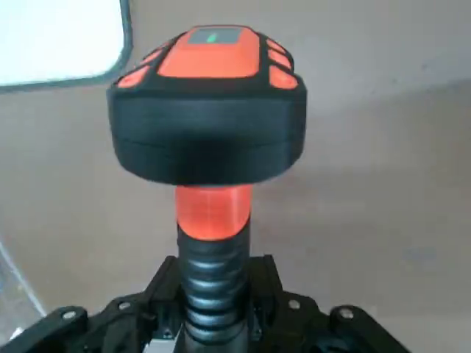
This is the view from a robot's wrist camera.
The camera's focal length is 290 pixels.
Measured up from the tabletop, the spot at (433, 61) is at 0.0 cm.
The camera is 29.3 cm above the tabletop.
